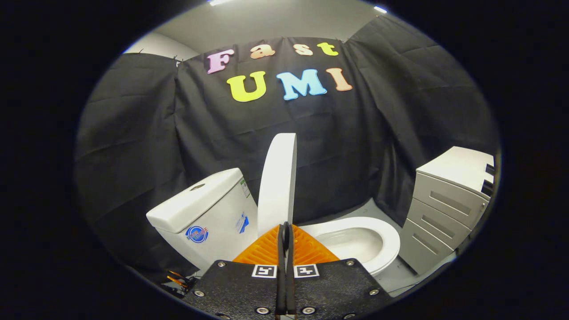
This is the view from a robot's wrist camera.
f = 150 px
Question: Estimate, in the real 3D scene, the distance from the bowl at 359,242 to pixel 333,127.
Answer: 37.2 inches

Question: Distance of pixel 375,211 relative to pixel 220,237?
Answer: 47.4 inches

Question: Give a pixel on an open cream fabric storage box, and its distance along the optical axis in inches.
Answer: I can't spot any open cream fabric storage box.

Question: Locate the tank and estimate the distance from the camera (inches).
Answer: 199,213, 9.0 inches

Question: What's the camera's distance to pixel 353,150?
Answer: 44.4 inches

